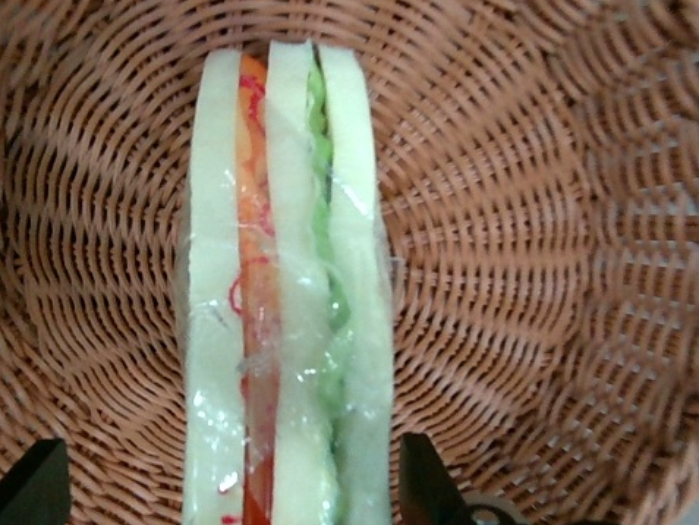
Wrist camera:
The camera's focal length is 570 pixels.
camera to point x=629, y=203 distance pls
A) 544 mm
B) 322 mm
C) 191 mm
C
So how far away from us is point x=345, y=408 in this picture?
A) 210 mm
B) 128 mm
B
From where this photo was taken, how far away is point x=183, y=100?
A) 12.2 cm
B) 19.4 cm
B
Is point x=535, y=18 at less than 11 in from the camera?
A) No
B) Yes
B
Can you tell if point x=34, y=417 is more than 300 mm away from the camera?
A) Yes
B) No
B
